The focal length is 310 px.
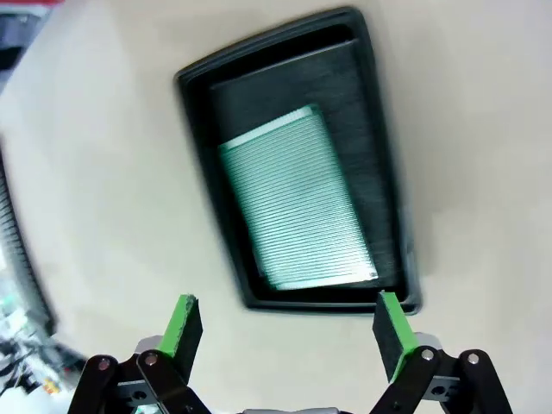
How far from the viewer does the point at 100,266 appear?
0.384m

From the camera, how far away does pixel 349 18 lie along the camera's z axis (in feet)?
0.481

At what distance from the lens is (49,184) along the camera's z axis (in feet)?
1.295

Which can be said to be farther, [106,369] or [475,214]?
[475,214]

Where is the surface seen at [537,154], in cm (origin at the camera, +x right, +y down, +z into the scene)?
(16.4, -3.7, 14.3)

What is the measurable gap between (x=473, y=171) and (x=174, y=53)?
25.1 centimetres

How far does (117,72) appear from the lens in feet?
0.885

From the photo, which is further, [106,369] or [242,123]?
[242,123]

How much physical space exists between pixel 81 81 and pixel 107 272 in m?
0.254

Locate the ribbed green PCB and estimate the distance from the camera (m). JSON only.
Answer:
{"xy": [297, 199], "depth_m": 0.211}

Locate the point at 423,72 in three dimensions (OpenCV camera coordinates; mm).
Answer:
(91, -87, 163)

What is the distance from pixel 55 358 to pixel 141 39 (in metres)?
1.994

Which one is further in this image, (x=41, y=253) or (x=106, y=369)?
(x=41, y=253)

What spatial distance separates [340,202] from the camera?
19.9 cm

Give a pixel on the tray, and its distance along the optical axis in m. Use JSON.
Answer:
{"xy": [210, 165], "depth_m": 0.219}

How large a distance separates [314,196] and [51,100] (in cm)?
40.2

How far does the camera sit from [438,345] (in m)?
0.099

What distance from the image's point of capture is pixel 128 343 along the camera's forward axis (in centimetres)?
42.2

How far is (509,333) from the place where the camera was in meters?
0.180
